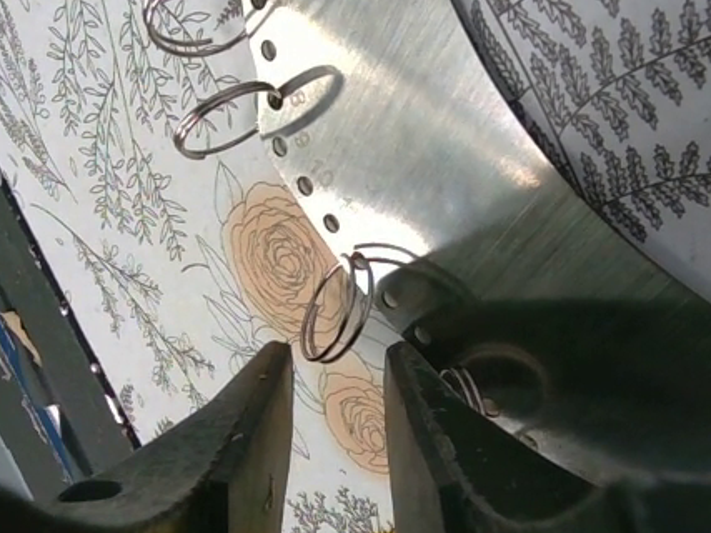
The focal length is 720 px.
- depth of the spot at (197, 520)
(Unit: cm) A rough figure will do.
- 6 centimetres
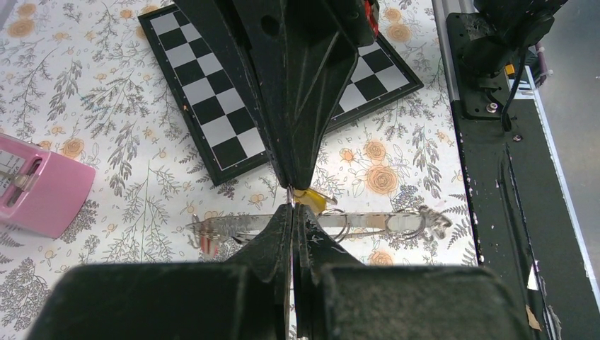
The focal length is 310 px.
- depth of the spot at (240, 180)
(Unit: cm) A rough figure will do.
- 39 centimetres
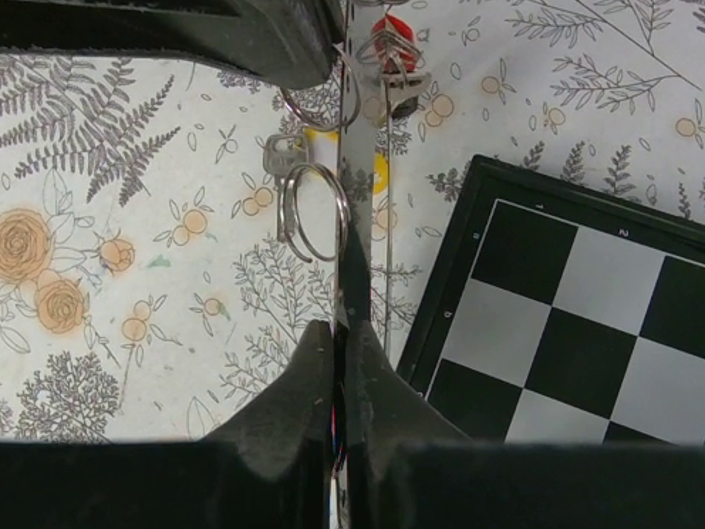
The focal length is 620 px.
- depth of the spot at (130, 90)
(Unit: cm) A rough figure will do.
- 32 centimetres
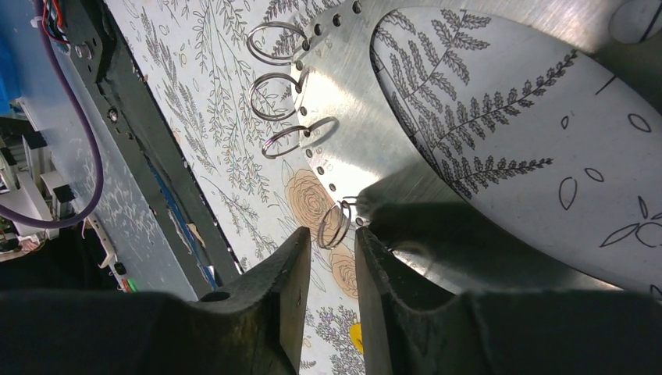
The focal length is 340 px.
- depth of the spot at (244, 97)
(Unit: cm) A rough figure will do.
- 18 centimetres
